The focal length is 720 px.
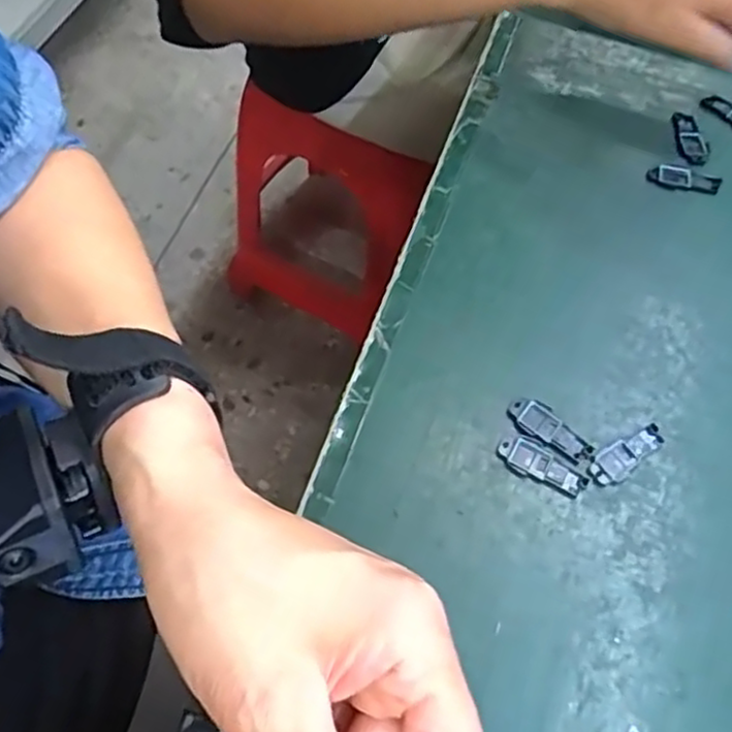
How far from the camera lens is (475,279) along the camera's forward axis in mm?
371

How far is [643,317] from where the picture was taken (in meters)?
0.361

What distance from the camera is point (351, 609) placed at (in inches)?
7.92

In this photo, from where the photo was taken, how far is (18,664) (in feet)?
1.101

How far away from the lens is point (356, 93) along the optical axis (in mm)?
740

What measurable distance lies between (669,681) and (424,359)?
16.5 cm

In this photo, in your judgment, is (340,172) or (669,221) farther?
(340,172)

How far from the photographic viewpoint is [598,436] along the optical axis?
33.1cm

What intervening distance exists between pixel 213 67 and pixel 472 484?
130.8cm

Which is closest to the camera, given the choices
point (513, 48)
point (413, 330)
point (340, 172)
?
point (413, 330)

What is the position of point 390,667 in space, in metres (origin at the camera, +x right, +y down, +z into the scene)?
(0.007, 0.081, 0.199)

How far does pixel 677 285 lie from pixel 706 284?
0.050 ft

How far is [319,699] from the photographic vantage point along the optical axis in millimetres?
199

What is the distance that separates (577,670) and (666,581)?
0.175 ft

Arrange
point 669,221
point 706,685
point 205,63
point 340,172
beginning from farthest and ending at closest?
point 205,63 → point 340,172 → point 669,221 → point 706,685

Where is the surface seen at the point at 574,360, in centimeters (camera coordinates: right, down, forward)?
(10.1, -0.3, 34.8)

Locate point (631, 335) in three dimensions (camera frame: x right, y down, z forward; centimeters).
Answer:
(13.1, -1.6, 35.7)

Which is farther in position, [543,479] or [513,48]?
[513,48]

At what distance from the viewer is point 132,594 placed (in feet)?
1.310

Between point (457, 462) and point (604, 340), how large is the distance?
100mm

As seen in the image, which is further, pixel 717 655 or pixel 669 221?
pixel 669 221

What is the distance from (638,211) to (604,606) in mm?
217

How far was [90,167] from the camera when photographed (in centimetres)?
33.7
